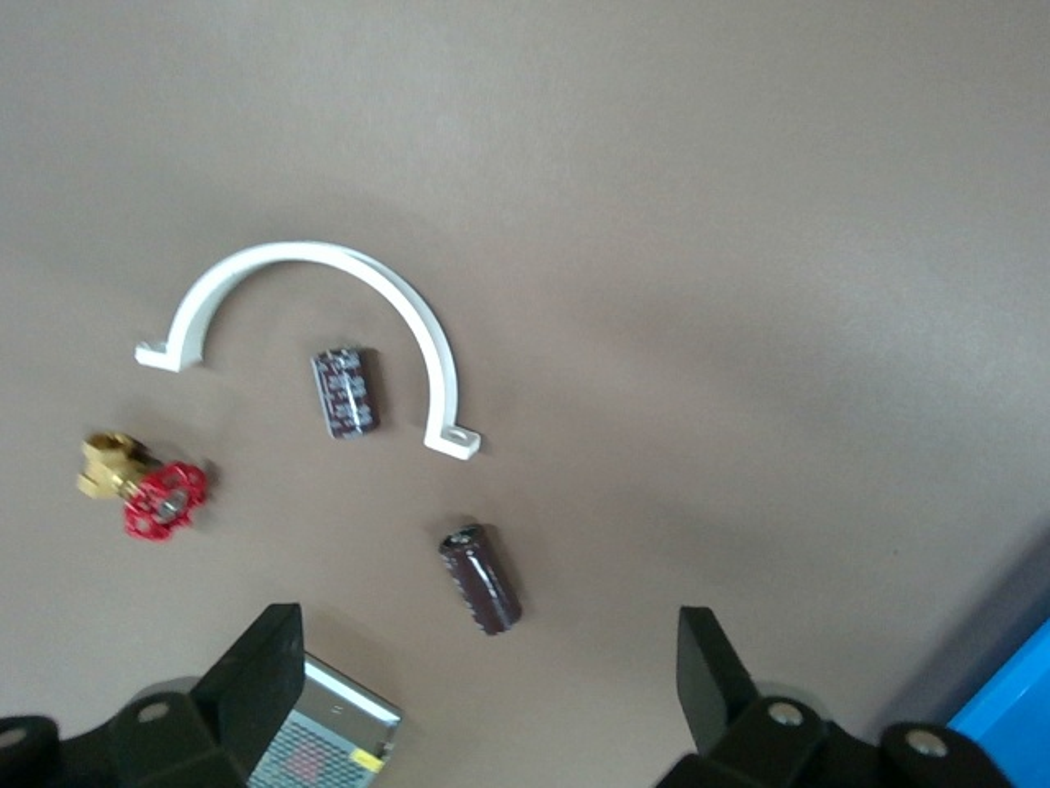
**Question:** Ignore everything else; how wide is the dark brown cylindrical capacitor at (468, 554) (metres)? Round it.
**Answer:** 0.03 metres.

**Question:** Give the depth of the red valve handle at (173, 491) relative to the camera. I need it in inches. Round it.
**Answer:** 15 inches.

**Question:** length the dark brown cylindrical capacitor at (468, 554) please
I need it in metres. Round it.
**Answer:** 0.07 metres.

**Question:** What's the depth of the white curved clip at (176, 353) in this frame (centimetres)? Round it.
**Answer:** 36 centimetres.

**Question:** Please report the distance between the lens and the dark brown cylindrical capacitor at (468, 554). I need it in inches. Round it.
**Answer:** 15 inches.

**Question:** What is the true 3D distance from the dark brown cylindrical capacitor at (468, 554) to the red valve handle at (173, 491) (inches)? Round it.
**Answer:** 7 inches.

